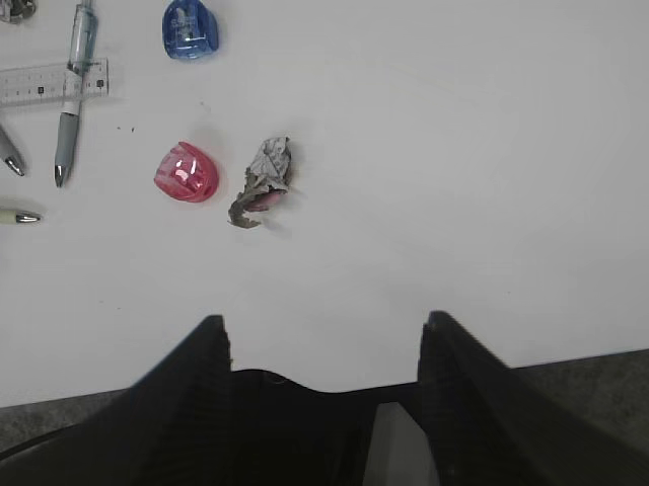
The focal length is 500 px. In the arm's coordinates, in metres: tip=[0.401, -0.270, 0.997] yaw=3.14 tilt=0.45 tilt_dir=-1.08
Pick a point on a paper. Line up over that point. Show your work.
Paper: at (269, 171)
Where the gripper would land: (387, 251)
Gap right in the image ≈ -0.081 m
Gap up in the image ≈ 0.055 m
Image right, in the arm's axes = (cos(yaw), sin(yaw)) = (cos(3.14), sin(3.14)) = (-1.000, 0.002)
Image up, in the arm's axes = (-sin(yaw), cos(yaw)) = (-0.002, -1.000)
Move = gap right * image right + gap up * image up = -0.081 * (-1.000, 0.002) + 0.055 * (-0.002, -1.000) = (0.081, -0.055) m
Goal = tip + move = (0.401, -0.270) + (0.081, -0.055) = (0.482, -0.325) m
Distance to move = sqrt(0.081^2 + (-0.055)^2) = 0.098 m
Lined up to begin with (within 0.02 m)? 0.098 >= 0.02, so no
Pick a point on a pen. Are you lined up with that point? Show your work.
Pen: at (84, 29)
Where the gripper would land: (387, 251)
Gap right in the image ≈ -0.227 m
Gap up in the image ≈ 0.164 m
Image right, in the arm's axes = (cos(yaw), sin(yaw)) = (cos(3.14), sin(3.14)) = (-1.000, 0.002)
Image up, in the arm's axes = (-sin(yaw), cos(yaw)) = (-0.002, -1.000)
Move = gap right * image right + gap up * image up = -0.227 * (-1.000, 0.002) + 0.164 * (-0.002, -1.000) = (0.227, -0.164) m
Goal = tip + move = (0.401, -0.270) + (0.227, -0.164) = (0.628, -0.434) m
Distance to move = sqrt(0.227^2 + (-0.164)^2) = 0.280 m
Lined up (within 0.02 m)? 0.280 >= 0.02, so no
